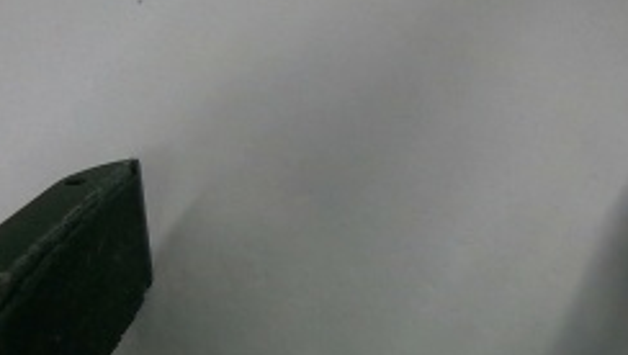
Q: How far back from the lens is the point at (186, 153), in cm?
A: 11.6 cm.
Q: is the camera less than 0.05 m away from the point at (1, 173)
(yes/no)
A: No.
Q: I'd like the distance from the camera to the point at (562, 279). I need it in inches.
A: 4.0 in.
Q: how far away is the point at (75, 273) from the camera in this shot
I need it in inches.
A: 2.8 in.
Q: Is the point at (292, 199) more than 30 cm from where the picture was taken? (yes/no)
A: No.
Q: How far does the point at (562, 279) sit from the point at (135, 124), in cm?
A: 9.0 cm.
